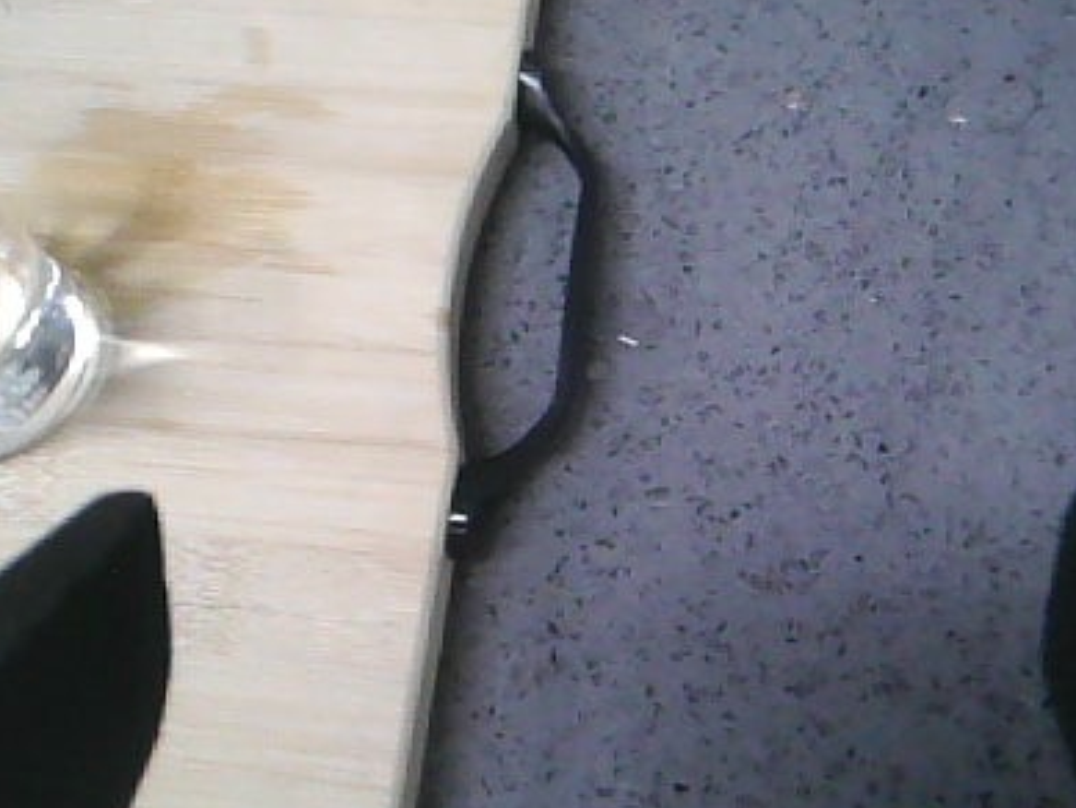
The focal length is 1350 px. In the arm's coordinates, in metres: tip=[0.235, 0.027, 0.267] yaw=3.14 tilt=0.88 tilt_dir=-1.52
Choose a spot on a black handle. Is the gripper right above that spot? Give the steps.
Black handle: at (490, 477)
Spot straight below the gripper: (702, 797)
Offset right in the image ≈ -0.038 m
Offset up in the image ≈ 0.057 m
Image right, in the arm's axes = (cos(yaw), sin(yaw)) = (cos(3.14), sin(3.14)) = (-1.000, 0.002)
Image up, in the arm's axes = (-sin(yaw), cos(yaw)) = (-0.002, -1.000)
Move = offset right × image right + offset up × image up = -0.038 × (-1.000, 0.002) + 0.057 × (-0.002, -1.000) = (0.038, -0.057) m
Target = tip + move = (0.235, 0.027) + (0.038, -0.057) = (0.273, -0.030) m
Distance to move = √(0.038² + (-0.057)²) = 0.069 m
Lined up (within 0.02 m)? 0.069 ≥ 0.02, so no
